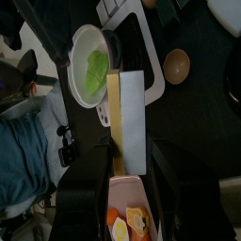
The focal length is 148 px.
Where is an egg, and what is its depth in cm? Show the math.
Position in the image: (176, 67)
Endpoints: (163, 66), (189, 66)
Size in pixels = 189 - 163 = 26 px
Actual size ≈ 4.4 cm
Depth = focal length × actual size / size in pixels = 148 × 4.4 / 26 = 25.0 cm
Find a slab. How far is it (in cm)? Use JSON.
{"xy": [127, 118], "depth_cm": 12.2}
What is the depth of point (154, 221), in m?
0.349
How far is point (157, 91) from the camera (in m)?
0.265
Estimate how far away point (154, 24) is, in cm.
28.6
